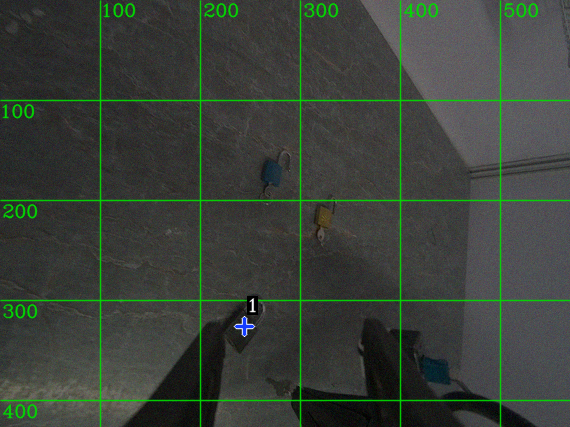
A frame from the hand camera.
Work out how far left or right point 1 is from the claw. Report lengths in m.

0.044 m to the left

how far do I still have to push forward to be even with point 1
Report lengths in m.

0.129 m

